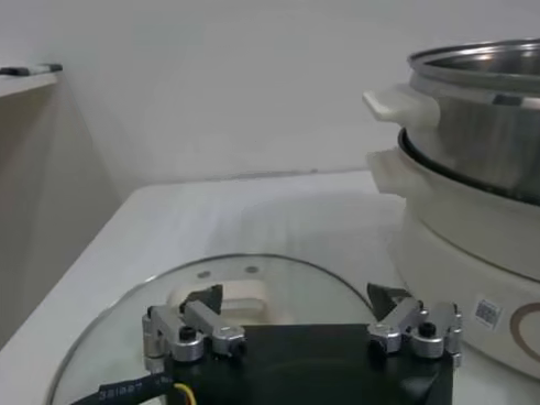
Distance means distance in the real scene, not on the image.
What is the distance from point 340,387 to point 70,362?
29.2 centimetres

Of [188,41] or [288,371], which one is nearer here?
[288,371]

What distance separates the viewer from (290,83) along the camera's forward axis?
601 mm

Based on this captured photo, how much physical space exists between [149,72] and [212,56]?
4.34 inches

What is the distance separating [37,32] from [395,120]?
23.51 inches

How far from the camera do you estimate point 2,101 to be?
625 mm

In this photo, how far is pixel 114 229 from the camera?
0.54m

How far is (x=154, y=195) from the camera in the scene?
63.6cm

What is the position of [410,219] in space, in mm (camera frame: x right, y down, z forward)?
(132, 16, 336)

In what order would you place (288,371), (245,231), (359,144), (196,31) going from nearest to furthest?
(288,371), (245,231), (196,31), (359,144)

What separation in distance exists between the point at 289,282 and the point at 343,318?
0.245ft

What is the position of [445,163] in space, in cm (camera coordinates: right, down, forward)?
(13.1, -2.9, 26.4)

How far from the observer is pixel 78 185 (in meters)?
0.69

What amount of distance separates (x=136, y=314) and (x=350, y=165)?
44.3cm

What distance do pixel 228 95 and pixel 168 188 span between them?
0.20 meters

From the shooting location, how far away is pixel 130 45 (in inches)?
23.00

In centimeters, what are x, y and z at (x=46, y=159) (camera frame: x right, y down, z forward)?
(-41.2, -8.0, 67.1)

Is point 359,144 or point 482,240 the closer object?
point 482,240

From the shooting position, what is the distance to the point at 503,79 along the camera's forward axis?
0.20 meters

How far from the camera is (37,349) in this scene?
342 millimetres

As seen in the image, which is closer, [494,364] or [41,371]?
[494,364]

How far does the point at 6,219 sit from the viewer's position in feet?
2.39

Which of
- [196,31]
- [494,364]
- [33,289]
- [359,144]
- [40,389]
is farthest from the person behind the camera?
[33,289]
